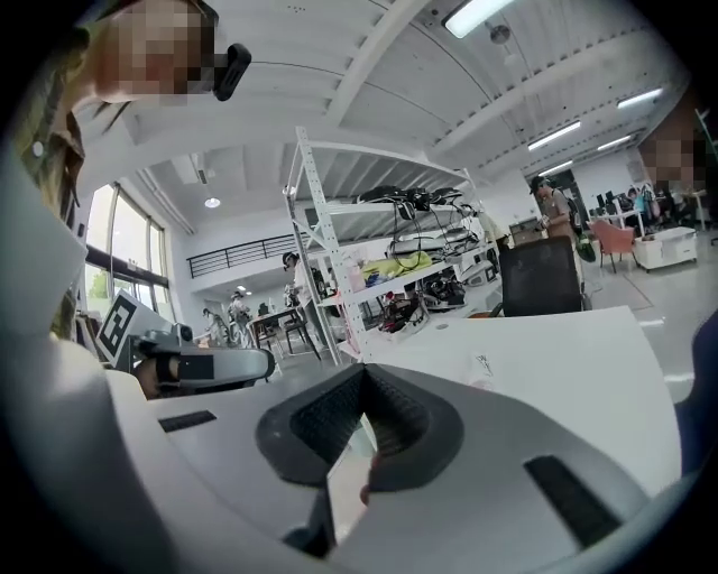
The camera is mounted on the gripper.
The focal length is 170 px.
[request] Which is nearer to us in this shot, pixel column 318, row 185 or the bottle near column 484, row 367? Answer in a sentence.
[reply] Between pixel column 318, row 185 and the bottle near column 484, row 367, the one more in the foreground is the bottle near column 484, row 367.
[request] Which is nearer to us in this shot, pixel column 231, row 176 or pixel column 346, row 346? Answer in a sentence.
[reply] Between pixel column 231, row 176 and pixel column 346, row 346, the one more in the foreground is pixel column 346, row 346.
[request] Which is nearer to us in this shot, pixel column 279, row 269 or pixel column 314, row 176? Answer in a sentence.
[reply] Between pixel column 279, row 269 and pixel column 314, row 176, the one more in the foreground is pixel column 314, row 176.
[request] Which is nearer to us in this shot, pixel column 465, row 279 or pixel column 411, row 311? Answer in a sentence.
[reply] Between pixel column 465, row 279 and pixel column 411, row 311, the one more in the foreground is pixel column 411, row 311.
[request] Measure pixel column 231, row 176 to the bottle near column 484, row 367, straight line. No need to be exact. Answer in a sentence.
[reply] Going straight from pixel column 231, row 176 to the bottle near column 484, row 367 covers 658 cm.
